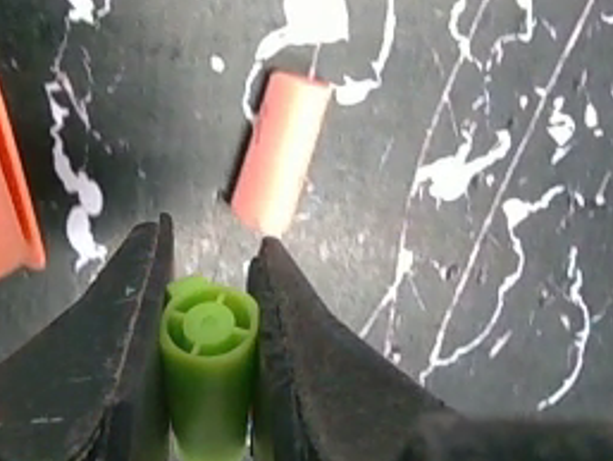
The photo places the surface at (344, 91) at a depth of nineteen centimetres.
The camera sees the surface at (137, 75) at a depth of eighteen centimetres.
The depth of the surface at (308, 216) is twenty centimetres.
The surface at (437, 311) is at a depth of twenty-one centimetres.
